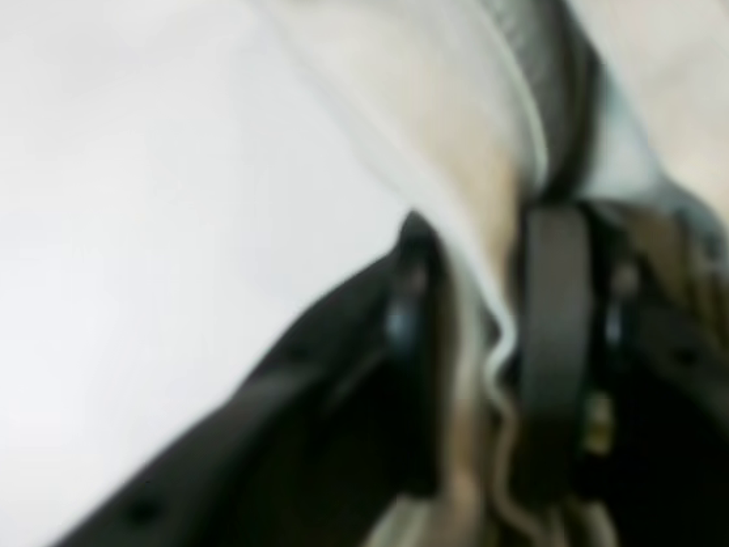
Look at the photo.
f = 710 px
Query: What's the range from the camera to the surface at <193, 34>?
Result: The camera is 12.0 centimeters from the surface at <193, 34>.
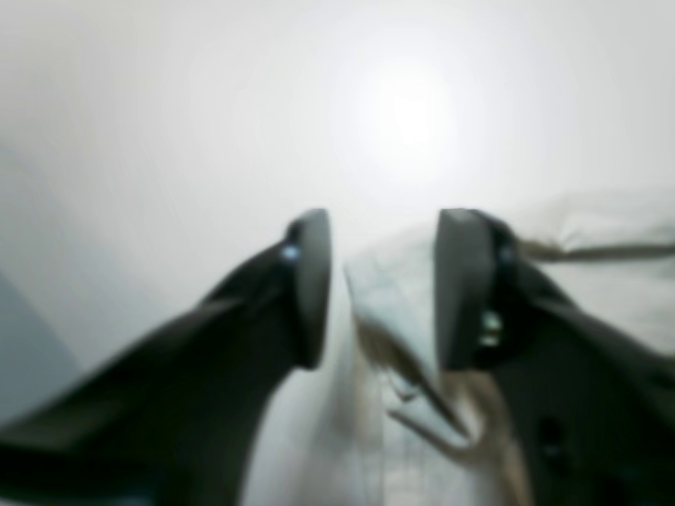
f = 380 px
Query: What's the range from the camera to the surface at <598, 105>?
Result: The camera is 14.9 centimeters from the surface at <598, 105>.
